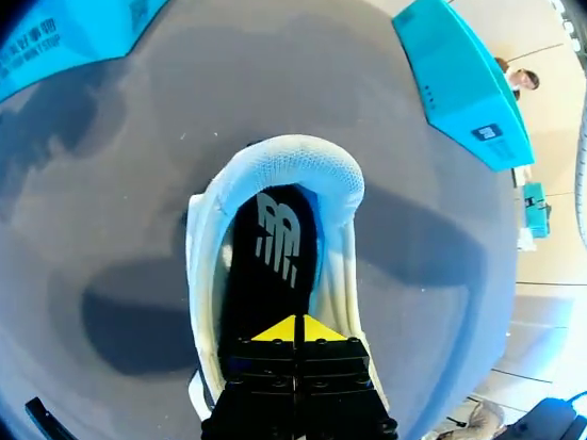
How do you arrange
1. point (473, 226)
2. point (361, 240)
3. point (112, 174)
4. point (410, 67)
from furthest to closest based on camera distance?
point (473, 226), point (410, 67), point (361, 240), point (112, 174)

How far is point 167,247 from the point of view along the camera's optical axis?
145 mm

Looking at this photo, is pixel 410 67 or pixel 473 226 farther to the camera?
pixel 473 226

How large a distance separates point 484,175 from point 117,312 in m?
0.650

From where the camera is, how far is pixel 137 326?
127mm

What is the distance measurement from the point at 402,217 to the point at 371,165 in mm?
70

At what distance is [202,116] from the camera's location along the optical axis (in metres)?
0.163

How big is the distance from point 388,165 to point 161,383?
31.3 centimetres

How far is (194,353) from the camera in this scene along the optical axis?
0.464 ft

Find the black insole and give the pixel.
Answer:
[270,254]

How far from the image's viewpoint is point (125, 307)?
0.126 m

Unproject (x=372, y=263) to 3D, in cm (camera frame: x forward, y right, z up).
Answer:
(21.2, 7.9, -4.3)

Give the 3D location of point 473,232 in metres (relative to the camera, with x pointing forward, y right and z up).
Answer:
(0.316, 0.332, -0.017)

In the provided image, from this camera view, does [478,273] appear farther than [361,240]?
Yes

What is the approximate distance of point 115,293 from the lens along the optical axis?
0.407 feet

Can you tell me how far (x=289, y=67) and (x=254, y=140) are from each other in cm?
10.1

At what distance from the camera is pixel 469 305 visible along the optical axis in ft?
0.993

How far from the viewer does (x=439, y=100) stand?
25.5 centimetres

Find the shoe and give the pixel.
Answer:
(296, 164)
